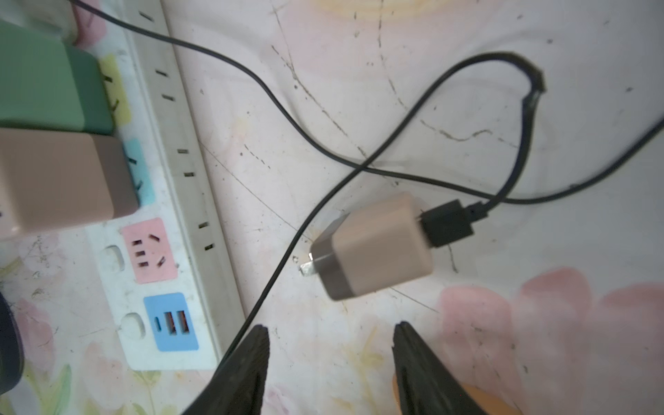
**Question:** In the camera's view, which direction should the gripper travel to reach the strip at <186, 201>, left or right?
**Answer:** left

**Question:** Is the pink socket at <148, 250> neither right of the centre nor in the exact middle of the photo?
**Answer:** yes

